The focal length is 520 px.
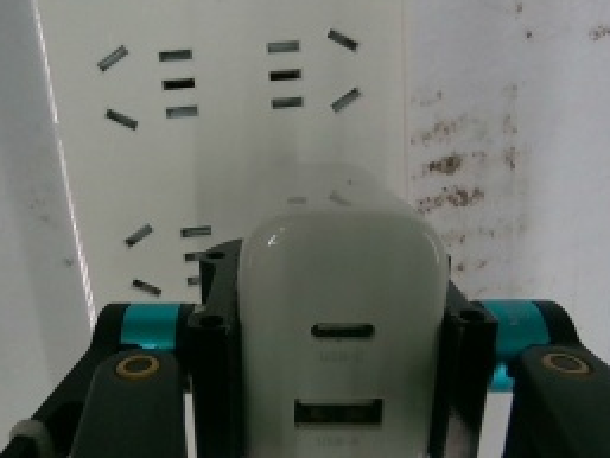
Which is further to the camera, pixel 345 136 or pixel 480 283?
pixel 480 283

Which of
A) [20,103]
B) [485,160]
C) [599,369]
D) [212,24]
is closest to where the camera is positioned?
[599,369]

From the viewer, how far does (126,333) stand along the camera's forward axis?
0.081 metres

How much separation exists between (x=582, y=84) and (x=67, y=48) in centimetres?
14.9

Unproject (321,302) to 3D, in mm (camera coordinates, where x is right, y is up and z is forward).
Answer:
(2, -11, 77)

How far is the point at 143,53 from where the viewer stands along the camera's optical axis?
0.388ft

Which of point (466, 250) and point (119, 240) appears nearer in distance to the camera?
point (119, 240)

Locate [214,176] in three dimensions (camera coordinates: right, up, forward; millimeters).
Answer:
(-22, 13, 126)

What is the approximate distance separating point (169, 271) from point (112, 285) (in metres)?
0.015

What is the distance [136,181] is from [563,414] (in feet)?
0.328

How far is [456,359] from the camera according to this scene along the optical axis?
0.080m

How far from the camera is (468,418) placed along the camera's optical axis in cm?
8.3

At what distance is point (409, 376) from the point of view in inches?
3.22

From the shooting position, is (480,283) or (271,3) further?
(480,283)

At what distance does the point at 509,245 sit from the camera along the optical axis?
175 millimetres

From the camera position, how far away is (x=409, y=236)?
0.077m

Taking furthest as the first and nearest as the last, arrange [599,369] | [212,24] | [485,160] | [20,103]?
1. [485,160]
2. [20,103]
3. [212,24]
4. [599,369]

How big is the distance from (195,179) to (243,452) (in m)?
0.066

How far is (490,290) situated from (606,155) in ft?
0.185

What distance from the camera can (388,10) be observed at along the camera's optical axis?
0.411 ft

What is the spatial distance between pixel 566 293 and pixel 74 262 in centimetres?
16.2

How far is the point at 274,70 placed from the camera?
0.406ft

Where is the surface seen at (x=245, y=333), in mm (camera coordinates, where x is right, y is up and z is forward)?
(-9, -16, 80)
